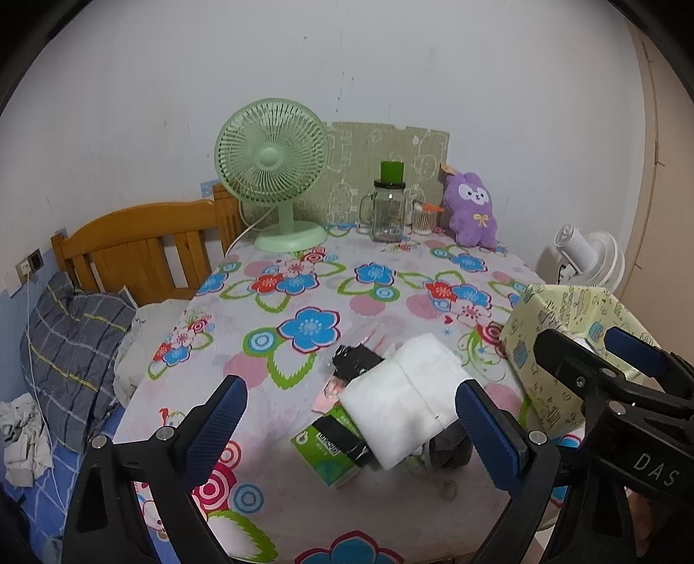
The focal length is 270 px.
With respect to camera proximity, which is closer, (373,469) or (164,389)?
(373,469)

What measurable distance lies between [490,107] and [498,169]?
7.67 inches

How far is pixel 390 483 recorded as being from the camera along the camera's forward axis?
0.184 meters

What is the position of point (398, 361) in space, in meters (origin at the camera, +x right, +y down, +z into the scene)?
(0.036, 0.043, 0.191)

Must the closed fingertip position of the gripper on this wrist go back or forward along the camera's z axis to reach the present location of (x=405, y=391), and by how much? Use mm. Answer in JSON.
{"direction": "forward", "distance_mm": 50}

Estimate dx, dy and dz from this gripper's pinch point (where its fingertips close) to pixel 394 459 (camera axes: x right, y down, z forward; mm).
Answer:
(32, 77, 35)

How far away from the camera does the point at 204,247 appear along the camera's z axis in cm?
70.0

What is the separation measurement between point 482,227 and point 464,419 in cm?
60.2

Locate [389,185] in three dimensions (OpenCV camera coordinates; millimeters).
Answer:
(85, -251, 529)

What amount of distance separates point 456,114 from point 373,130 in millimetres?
238

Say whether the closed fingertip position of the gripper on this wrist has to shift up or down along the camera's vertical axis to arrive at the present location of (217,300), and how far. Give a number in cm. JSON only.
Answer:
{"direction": "up", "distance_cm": 4.0}

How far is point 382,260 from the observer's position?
1.713 feet

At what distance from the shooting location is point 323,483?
18.4 cm

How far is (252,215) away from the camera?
681 millimetres

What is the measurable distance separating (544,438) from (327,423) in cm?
17.1

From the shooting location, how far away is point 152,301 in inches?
30.02

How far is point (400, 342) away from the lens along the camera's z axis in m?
0.329

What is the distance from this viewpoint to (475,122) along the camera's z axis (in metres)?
0.553

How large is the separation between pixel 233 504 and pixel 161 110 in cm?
88.1

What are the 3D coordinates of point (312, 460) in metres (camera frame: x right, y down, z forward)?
(-0.029, 0.122, 0.181)

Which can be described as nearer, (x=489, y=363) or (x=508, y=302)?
(x=489, y=363)

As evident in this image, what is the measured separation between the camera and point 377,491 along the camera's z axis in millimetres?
178

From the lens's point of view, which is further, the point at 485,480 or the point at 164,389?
the point at 164,389

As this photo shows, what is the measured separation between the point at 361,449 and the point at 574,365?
6.35 inches

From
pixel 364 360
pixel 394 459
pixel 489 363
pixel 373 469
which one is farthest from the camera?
pixel 489 363

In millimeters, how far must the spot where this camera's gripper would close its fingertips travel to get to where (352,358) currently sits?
108

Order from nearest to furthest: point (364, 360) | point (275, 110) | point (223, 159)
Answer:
point (364, 360), point (275, 110), point (223, 159)
